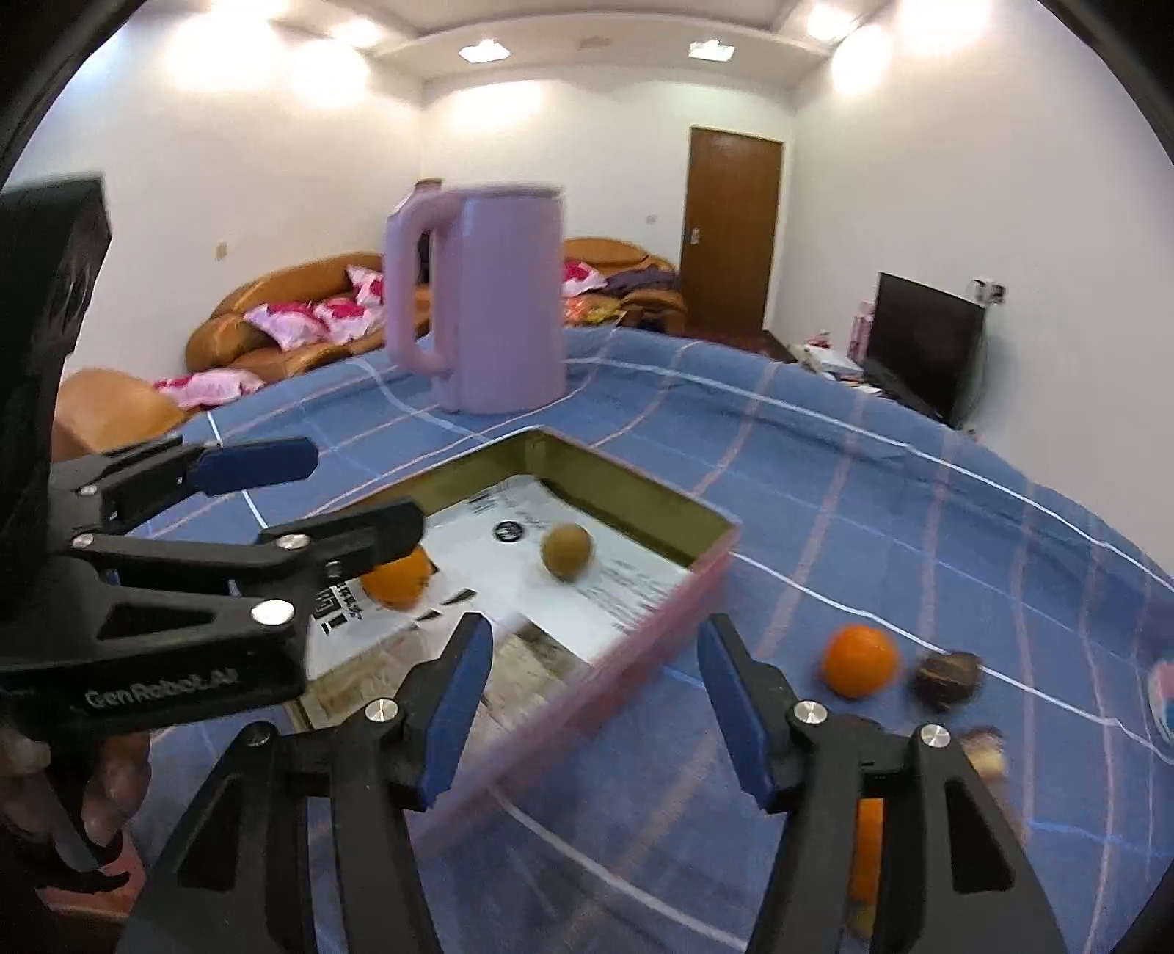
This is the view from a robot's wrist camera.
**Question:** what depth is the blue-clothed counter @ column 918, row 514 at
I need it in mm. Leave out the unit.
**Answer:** 280

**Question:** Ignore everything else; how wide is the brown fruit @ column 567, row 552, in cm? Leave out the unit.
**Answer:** 2.9

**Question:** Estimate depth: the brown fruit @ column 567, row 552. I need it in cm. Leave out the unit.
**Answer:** 22.4

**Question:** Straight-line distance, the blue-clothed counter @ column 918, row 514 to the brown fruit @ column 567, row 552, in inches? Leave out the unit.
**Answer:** 10.6

